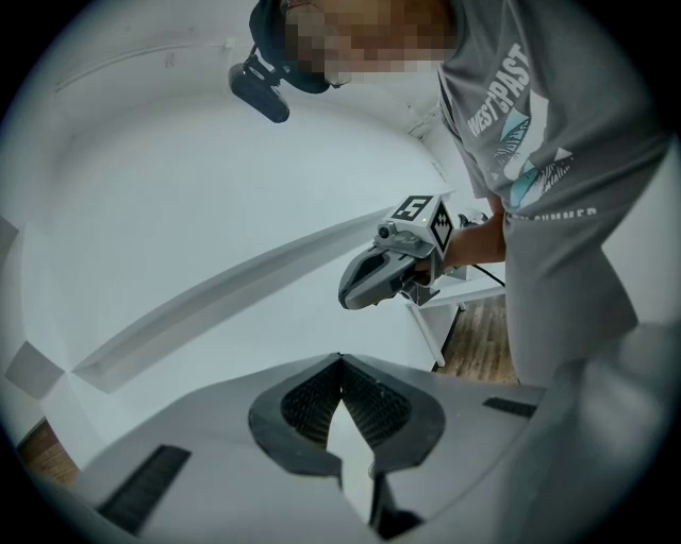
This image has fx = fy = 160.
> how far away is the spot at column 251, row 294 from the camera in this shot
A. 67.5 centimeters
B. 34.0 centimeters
A
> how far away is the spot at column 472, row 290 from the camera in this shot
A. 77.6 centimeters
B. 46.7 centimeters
A
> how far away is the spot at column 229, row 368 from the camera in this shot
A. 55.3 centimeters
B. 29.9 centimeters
A
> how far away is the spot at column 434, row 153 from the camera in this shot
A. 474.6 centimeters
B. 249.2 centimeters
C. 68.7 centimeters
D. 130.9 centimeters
B
